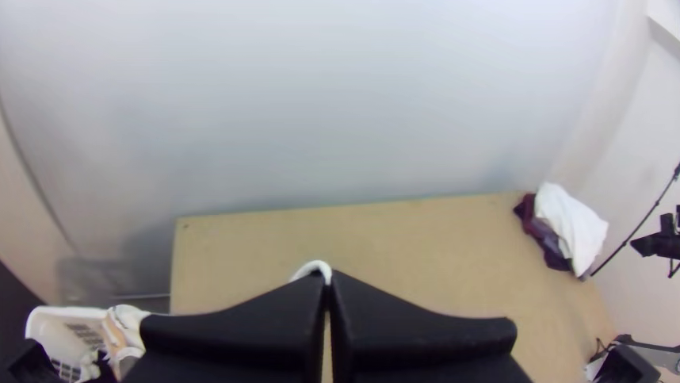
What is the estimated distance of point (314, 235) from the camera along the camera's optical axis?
59.5cm

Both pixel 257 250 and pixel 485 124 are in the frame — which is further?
pixel 485 124

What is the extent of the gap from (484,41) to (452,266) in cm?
53.8

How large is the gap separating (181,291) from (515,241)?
87.3 cm

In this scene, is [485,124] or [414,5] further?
[485,124]

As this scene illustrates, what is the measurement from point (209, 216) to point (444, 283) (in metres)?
0.55

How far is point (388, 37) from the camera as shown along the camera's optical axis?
0.46m

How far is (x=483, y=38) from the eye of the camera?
0.50 meters

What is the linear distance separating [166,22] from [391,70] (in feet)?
1.39

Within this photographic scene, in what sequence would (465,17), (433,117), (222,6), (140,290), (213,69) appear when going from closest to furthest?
1. (222,6)
2. (213,69)
3. (465,17)
4. (433,117)
5. (140,290)

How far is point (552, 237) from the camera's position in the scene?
65.6 cm

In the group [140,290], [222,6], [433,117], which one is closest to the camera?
[222,6]

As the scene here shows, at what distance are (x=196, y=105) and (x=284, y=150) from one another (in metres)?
0.21

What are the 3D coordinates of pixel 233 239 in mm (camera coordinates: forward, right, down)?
(547, -227, 100)

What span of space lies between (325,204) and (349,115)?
9.96 inches

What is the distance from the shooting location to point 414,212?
27.85 inches

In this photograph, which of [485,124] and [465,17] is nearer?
[465,17]

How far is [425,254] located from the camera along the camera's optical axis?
1.997 feet

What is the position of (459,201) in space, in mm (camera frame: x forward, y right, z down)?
(780, 364, 26)

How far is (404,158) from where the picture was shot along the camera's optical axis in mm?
686

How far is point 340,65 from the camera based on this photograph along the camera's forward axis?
18.56 inches

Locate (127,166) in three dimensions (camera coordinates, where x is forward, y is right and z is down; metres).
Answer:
(0.444, -0.439, -0.060)

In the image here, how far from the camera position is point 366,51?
465 mm
